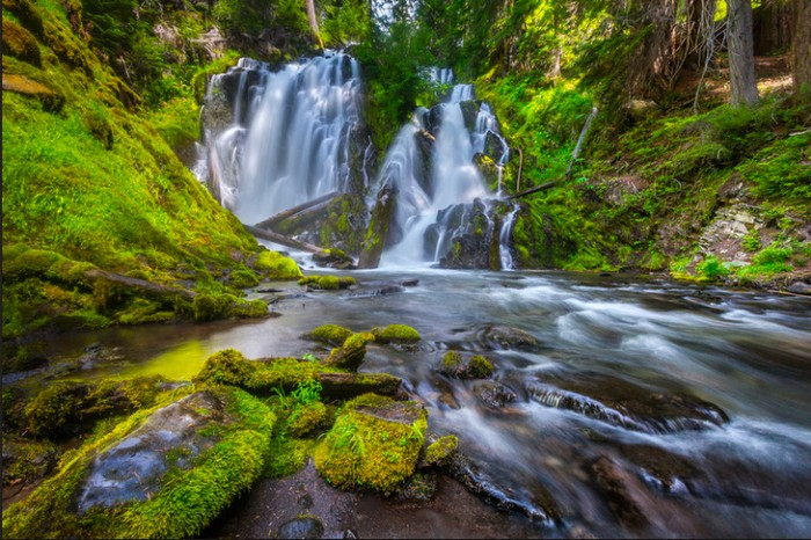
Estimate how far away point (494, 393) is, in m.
2.869
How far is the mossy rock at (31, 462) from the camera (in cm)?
174.6
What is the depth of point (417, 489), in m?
1.715
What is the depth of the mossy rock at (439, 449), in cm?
188.6
